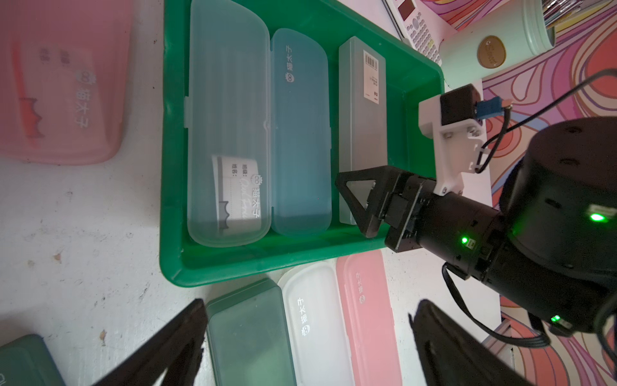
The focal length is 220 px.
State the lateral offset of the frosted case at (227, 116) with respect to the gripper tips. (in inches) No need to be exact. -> Close to 3 in left.
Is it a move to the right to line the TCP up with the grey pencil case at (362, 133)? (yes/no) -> Yes.
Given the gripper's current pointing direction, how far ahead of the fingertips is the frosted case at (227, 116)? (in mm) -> Estimated 136 mm.
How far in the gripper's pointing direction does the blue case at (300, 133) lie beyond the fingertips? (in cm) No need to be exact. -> Roughly 19 cm ahead of the tips.
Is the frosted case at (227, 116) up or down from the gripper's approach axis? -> Go up.
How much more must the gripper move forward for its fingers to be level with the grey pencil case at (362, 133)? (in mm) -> About 206 mm along the axis.
